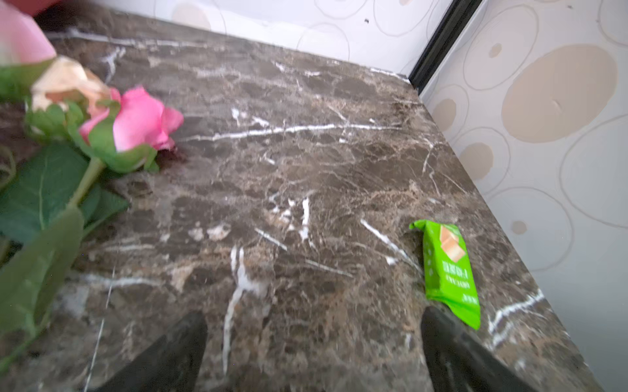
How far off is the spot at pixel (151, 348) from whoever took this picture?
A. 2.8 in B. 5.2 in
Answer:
A.
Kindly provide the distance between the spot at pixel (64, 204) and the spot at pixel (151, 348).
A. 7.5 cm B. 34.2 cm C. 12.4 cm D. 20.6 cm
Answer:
C.
